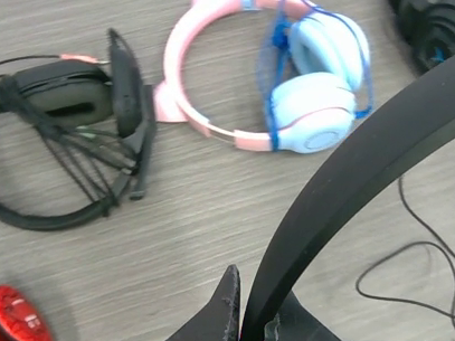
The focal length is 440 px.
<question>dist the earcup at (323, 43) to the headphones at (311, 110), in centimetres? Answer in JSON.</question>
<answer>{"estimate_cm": 7.2}</answer>
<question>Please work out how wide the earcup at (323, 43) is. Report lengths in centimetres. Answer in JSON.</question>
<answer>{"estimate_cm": 5.9}</answer>
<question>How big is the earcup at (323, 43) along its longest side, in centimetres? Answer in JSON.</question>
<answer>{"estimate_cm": 8.2}</answer>
